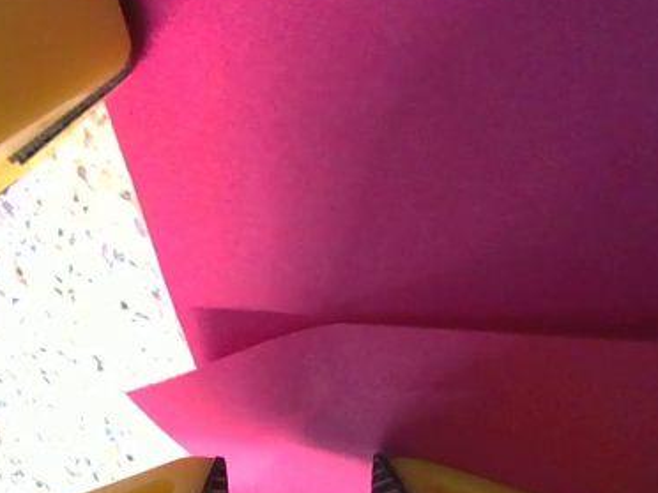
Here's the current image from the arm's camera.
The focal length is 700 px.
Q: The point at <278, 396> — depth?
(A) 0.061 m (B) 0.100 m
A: B
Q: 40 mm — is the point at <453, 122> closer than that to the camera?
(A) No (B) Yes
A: A
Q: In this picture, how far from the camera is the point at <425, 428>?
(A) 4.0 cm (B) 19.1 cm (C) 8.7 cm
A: C
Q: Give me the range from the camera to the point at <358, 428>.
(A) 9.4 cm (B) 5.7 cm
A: A
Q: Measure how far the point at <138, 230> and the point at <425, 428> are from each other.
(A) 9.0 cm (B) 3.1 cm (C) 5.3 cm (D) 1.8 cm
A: C
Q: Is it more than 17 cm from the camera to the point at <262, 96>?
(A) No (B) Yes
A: A
